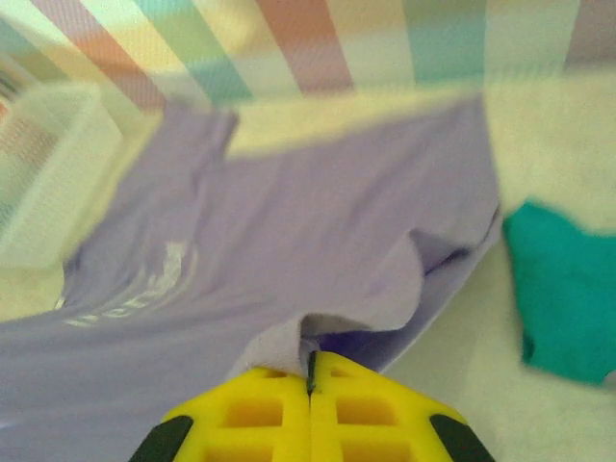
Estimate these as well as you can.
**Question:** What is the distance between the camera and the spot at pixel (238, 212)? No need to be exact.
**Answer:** 52 cm

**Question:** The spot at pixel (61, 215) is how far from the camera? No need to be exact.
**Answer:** 61 cm

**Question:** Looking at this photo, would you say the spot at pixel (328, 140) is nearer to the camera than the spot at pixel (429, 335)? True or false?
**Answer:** false

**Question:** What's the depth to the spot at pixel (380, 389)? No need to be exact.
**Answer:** 7 cm

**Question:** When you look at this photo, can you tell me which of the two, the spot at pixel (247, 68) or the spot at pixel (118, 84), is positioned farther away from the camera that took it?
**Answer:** the spot at pixel (118, 84)

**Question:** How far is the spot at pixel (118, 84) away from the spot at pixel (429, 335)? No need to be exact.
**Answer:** 67 cm

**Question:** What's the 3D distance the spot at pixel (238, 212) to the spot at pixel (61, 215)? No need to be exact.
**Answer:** 32 cm

